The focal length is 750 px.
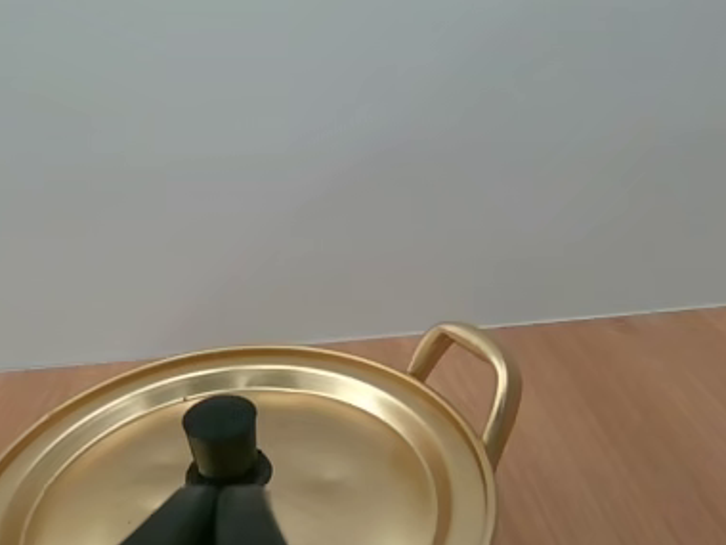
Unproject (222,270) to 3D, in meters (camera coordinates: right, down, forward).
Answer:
(-0.079, -0.001, 0.416)

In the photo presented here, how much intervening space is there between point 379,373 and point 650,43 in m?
0.233

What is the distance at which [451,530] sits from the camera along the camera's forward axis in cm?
21.1

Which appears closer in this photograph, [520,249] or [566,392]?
[566,392]

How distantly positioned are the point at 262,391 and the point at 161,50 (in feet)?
0.593

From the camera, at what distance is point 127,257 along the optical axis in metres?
0.405

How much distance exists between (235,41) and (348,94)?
0.061 metres

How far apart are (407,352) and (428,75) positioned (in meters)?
0.152

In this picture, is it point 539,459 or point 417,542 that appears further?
point 539,459

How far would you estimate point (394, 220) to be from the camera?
1.362 ft

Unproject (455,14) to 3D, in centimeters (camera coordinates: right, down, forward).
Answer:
(4.4, -12.4, 37.2)

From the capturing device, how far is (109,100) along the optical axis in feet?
1.205

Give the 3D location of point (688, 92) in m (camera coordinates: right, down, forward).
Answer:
(0.167, -0.092, 0.405)

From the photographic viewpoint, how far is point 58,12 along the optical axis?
34.6 centimetres

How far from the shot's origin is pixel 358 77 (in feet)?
1.244

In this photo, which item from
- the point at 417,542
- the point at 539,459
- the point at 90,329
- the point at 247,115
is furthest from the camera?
the point at 90,329

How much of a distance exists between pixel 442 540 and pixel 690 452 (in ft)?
0.605

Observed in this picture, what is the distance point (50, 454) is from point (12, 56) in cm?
20.9

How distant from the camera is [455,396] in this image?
0.391 metres

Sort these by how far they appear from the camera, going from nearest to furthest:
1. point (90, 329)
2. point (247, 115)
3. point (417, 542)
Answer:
point (417, 542)
point (247, 115)
point (90, 329)

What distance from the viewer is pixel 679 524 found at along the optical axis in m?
0.304

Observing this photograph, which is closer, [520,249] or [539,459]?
[539,459]

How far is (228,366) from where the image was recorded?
0.944 feet
